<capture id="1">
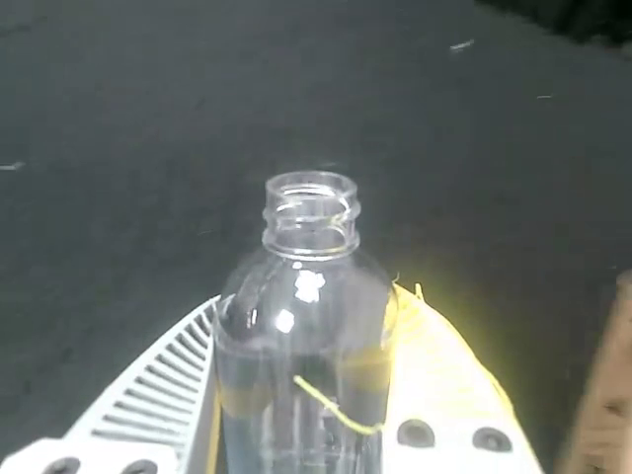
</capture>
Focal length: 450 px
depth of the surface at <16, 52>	332 millimetres
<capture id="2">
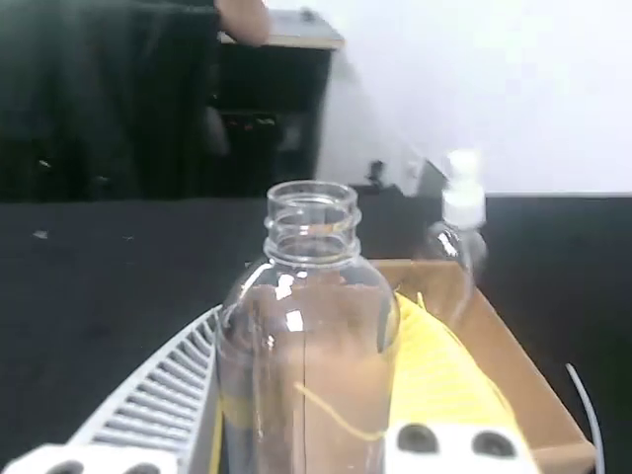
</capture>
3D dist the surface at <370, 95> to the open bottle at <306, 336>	1612 millimetres
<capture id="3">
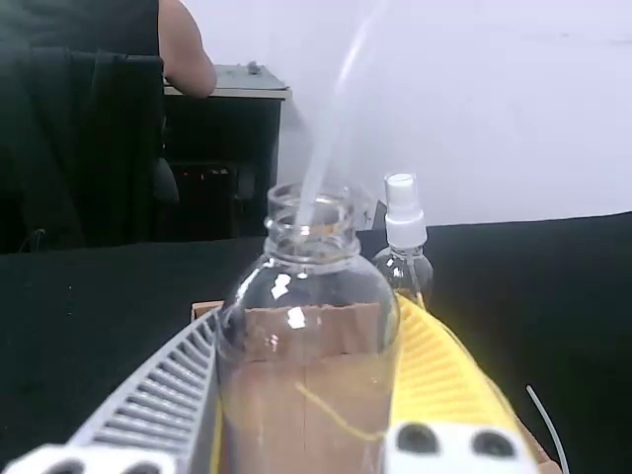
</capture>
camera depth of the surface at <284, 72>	1629 millimetres
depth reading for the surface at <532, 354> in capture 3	375 millimetres
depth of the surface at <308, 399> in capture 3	94 millimetres
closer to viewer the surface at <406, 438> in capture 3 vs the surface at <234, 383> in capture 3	the surface at <406, 438> in capture 3
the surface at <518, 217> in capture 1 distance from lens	287 millimetres
